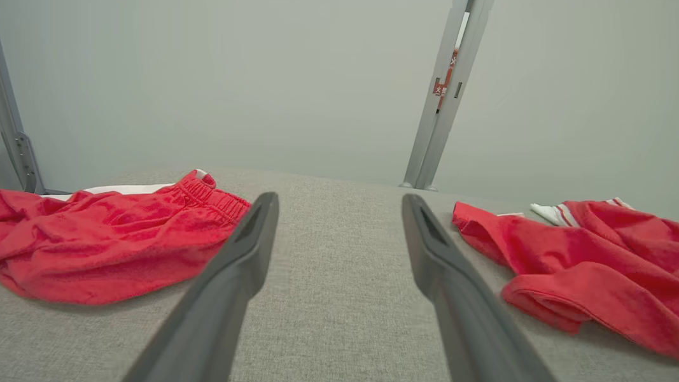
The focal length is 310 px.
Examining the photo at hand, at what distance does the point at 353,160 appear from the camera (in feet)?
2.546

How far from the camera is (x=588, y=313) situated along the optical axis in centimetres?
23.5

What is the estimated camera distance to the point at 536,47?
657mm

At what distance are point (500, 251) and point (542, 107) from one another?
0.567 metres

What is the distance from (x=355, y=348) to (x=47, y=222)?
255 millimetres

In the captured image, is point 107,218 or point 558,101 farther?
point 558,101

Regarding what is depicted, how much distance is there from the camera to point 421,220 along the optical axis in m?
0.092

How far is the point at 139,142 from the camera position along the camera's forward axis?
0.747 meters

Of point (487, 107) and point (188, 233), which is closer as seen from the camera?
point (188, 233)

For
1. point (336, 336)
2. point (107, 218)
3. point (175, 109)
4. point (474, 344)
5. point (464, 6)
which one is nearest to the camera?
point (474, 344)

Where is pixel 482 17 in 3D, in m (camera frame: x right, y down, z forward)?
(0.293, -0.355, 0.630)

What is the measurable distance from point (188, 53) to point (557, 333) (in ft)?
2.516

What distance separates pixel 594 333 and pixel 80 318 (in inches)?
16.23

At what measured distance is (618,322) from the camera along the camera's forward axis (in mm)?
235

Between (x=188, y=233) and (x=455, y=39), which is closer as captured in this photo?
(x=188, y=233)

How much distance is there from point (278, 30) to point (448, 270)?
26.72 inches

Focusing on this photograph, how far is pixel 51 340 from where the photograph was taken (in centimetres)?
19.7

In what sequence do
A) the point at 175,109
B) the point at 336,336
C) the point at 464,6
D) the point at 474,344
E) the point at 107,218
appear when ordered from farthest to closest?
the point at 175,109 → the point at 464,6 → the point at 107,218 → the point at 336,336 → the point at 474,344

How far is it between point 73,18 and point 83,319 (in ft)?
2.353

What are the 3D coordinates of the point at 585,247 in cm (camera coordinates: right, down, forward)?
(22.3, 5.1, 28.3)

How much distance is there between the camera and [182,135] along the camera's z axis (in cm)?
74.0

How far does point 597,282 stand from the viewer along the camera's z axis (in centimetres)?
24.6

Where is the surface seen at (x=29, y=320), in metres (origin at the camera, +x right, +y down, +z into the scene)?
(-0.222, 0.093, 0.207)
